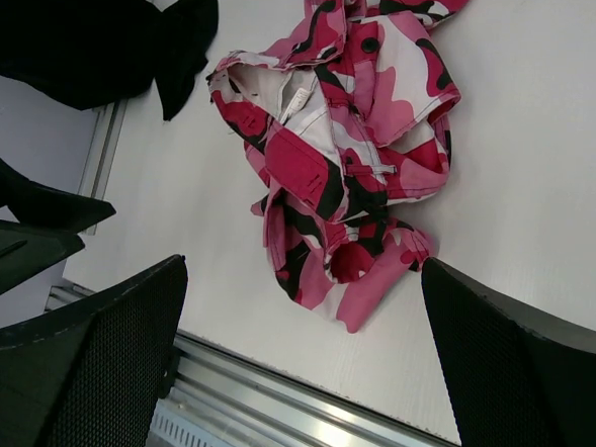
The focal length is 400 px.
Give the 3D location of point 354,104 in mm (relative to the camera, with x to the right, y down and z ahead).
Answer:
(58, -122, 403)

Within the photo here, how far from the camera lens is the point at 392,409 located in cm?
38.0

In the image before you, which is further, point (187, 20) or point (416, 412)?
point (187, 20)

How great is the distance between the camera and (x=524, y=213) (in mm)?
348

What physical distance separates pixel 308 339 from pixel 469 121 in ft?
0.947

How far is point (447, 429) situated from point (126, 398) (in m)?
0.332

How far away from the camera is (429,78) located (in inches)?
14.03

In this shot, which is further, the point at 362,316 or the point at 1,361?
the point at 362,316

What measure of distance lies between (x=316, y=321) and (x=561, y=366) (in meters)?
0.389

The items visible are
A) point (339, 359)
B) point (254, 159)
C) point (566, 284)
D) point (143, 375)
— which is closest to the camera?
point (143, 375)

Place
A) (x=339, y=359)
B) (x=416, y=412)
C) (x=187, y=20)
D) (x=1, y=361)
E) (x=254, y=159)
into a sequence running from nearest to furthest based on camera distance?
1. (x=1, y=361)
2. (x=416, y=412)
3. (x=339, y=359)
4. (x=254, y=159)
5. (x=187, y=20)

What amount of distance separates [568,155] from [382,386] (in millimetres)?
274

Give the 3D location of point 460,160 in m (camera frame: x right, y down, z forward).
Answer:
(0.163, -0.063, 0.390)

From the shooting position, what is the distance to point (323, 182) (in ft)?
1.202

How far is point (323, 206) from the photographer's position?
361 mm

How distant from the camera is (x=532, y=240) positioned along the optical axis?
34.0cm

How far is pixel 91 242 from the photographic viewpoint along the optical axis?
74.8 cm

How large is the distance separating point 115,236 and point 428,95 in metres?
0.580

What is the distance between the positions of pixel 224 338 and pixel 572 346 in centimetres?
48.8

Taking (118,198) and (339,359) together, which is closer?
(339,359)

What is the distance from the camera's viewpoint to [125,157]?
741 mm

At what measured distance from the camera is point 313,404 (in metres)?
0.426

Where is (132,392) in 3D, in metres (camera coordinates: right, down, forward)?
(-0.045, 0.046, 0.108)
